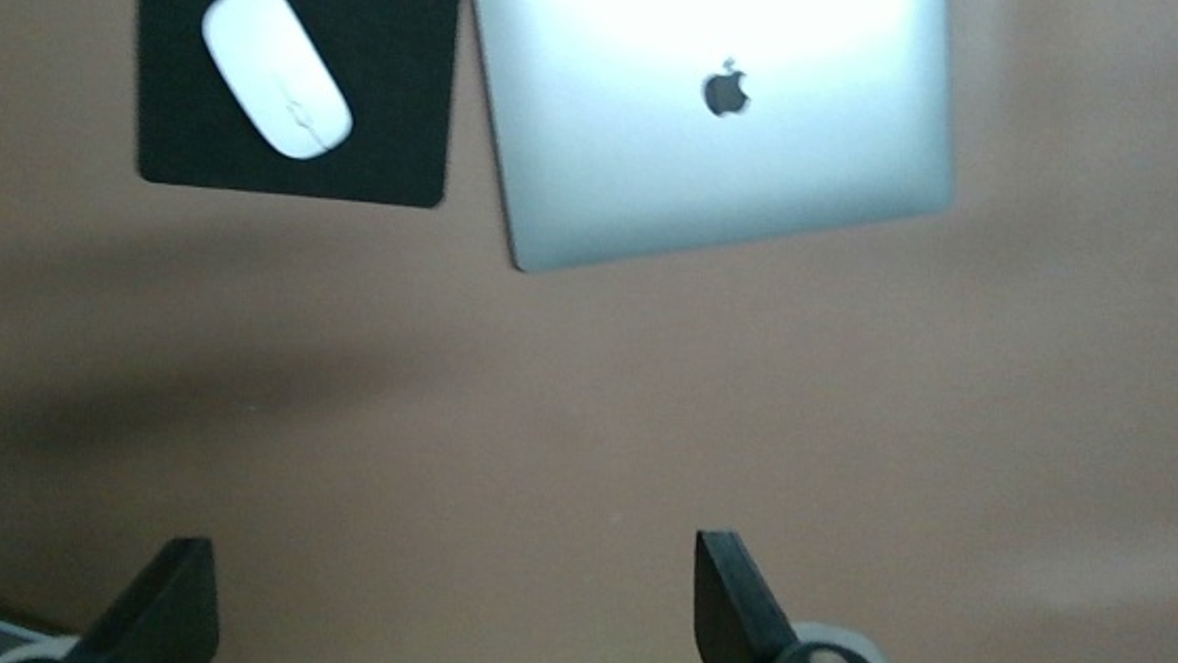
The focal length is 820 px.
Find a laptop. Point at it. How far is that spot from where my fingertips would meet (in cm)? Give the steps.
Where the fingertips would meet: pixel (460, 553), depth ≈ 16.4 cm
Laptop: pixel (722, 78), depth ≈ 53.3 cm
Forward = object depth - fingertip depth = 53.3 - 16.4 = 36.9 cm
Right of the fingertips ≈ 14.9 cm
Down from the fingertips ≈ -17.1 cm
Straight-line distance = √(forward² + right² + down²) = √(36.9² + 14.9² + (-17.1)²) = 43.3 cm
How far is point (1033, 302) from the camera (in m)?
0.578
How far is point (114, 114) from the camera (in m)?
0.532
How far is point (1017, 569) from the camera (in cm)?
62.6
